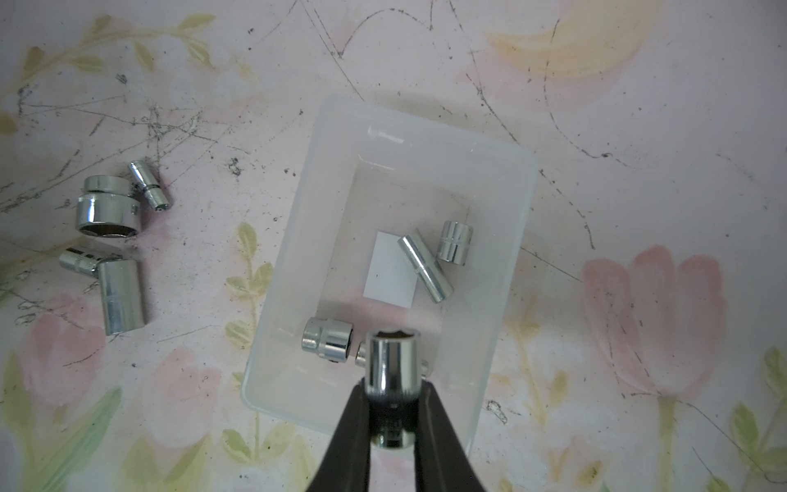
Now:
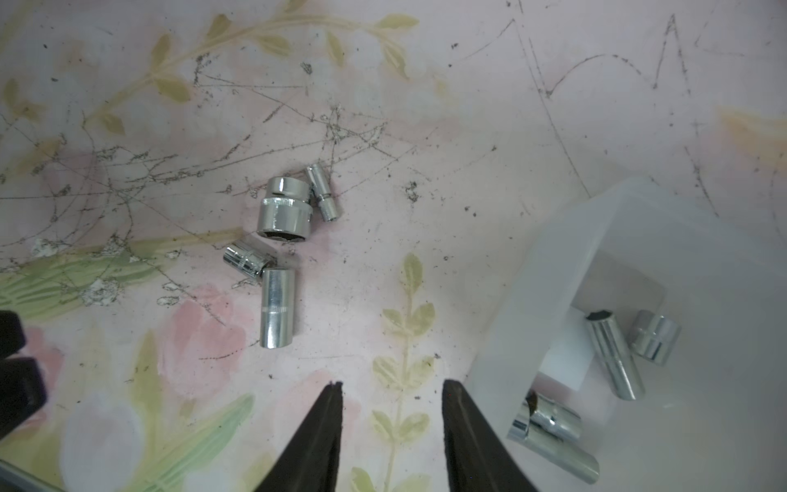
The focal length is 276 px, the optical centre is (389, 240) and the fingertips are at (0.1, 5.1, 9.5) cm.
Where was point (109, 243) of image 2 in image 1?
out of view
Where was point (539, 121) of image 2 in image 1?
[336, 80]
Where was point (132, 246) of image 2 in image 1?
out of view
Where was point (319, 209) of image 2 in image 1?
[146, 200]
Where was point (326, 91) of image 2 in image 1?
[143, 95]
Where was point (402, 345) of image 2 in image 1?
[249, 306]
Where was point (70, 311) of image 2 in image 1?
out of view
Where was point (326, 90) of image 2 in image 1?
[142, 94]
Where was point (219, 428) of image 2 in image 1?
[93, 426]
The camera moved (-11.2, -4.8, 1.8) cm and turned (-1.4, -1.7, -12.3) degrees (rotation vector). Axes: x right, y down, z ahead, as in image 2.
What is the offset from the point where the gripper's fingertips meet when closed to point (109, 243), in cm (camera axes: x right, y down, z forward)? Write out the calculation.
Match in image 1: out of view, so can't triangulate
Depth by eye ≈ 19.5 cm
Right of the camera = (x - centre x) × depth / focal length = (109 - 389) × 19.5 / 276 = -19.8 cm
Down from the camera = (y - centre y) × depth / focal length = (243 - 240) × 19.5 / 276 = 0.2 cm
Offset = (right, down, depth) - fingertips = (-19.8, 0.2, 19.5) - (0.1, 5.1, 9.5) = (-19.9, -4.9, 10.0) cm
Between the fingers? no
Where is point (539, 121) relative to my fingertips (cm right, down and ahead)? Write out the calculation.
Match in image 1: (336, 80)
Lens distortion: small
Corrected for the turn = (336, 80) rotated by (1.4, 1.7, 12.3) degrees = (380, 65)
Parallax in x = 380 - 539 = -159 px
Pixels from centre = 380 - 389 = -9 px
Depth = (focal length × move right - pixels from centre × move ahead) / parallax = (276 × (-11.2) - (-9) × 1.8) / (-159) = (-3091.2 - (-16.2)) / (-159) = -3075 / (-159) = 19.3 cm
Right of the camera ≈ 10.5 cm
Down from the camera ≈ -7.7 cm
Offset = (right, down, depth) - fingertips = (10.5, -7.7, 19.3) - (0.1, 5.1, 9.5) = (10.4, -12.8, 9.8) cm
Between the fingers? no
